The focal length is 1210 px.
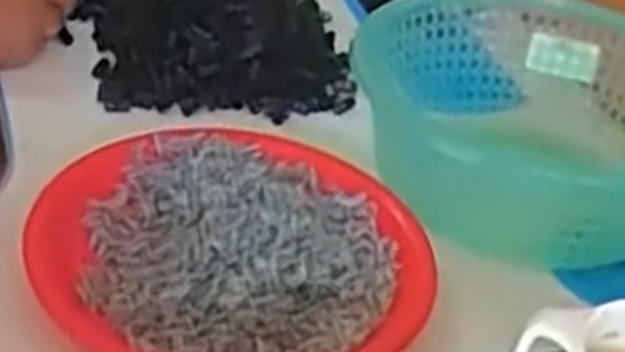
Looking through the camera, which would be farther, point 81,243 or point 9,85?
point 9,85

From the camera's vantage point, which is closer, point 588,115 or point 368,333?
point 368,333

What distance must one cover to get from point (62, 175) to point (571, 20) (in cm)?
37.0

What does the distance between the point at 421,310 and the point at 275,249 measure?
0.09 m

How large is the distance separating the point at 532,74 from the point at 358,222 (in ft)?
0.69

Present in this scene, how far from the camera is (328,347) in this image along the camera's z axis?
64.8 cm

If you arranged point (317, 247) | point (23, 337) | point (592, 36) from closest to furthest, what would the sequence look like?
point (23, 337) → point (317, 247) → point (592, 36)

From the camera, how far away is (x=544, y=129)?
2.896ft

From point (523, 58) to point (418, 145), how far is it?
147 millimetres

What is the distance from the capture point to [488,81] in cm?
88.0

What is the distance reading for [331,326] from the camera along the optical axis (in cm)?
66.2

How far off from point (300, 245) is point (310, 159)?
0.10m

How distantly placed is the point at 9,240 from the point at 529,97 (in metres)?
0.41

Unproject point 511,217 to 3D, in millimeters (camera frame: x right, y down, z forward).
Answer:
(119, 25, 737)

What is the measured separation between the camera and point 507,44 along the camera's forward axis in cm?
86.7

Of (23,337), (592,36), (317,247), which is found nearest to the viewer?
(23,337)

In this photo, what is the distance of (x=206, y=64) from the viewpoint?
87.6cm

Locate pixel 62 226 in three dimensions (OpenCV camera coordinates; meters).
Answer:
(-0.144, 0.029, 0.689)

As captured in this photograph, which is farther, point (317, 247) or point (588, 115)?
point (588, 115)

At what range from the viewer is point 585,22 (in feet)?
2.79

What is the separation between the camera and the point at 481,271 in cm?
72.5

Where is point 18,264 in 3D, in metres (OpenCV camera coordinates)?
(-0.158, 0.048, 0.641)

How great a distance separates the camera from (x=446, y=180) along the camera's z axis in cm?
75.4
